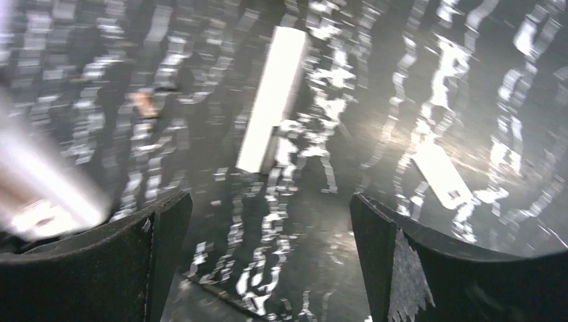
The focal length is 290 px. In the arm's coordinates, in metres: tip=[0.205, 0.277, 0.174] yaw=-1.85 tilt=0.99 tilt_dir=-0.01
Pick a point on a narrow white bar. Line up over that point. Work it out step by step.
Narrow white bar: at (280, 78)
Going straight down, the gripper lands at: (333, 191)
Error right in the picture ≈ -0.045 m
Error up in the picture ≈ 0.115 m
Picture right, in the arm's axes = (cos(yaw), sin(yaw)) = (cos(-1.85), sin(-1.85)) = (-0.276, -0.961)
Picture up, in the arm's axes = (-sin(yaw), cos(yaw)) = (0.961, -0.276)
Move = error right · picture right + error up · picture up = -0.045 · (-0.276, -0.961) + 0.115 · (0.961, -0.276) = (0.123, 0.012) m
Goal = tip + move = (0.205, 0.277) + (0.123, 0.012) = (0.328, 0.289) m
Length of the move = √(0.123² + 0.012²) = 0.124 m
Lined up before moving (within 0.02 m)? 0.124 ≥ 0.02, so no
